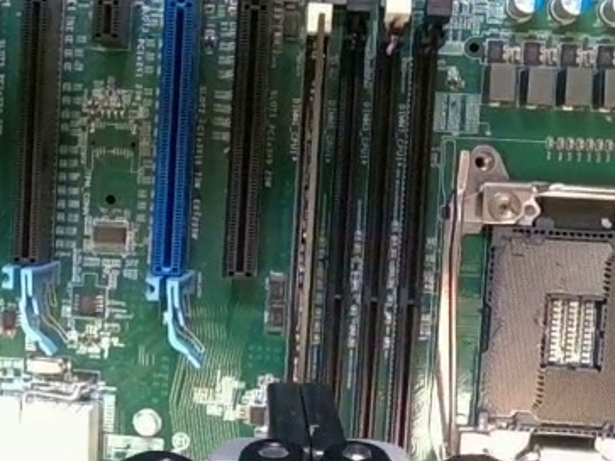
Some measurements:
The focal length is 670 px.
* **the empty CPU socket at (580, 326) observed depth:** 0.198 m
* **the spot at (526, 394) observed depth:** 0.197 m
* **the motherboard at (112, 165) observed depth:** 0.192 m
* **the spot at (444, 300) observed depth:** 0.196 m
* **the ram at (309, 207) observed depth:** 0.193 m
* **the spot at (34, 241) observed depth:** 0.184 m
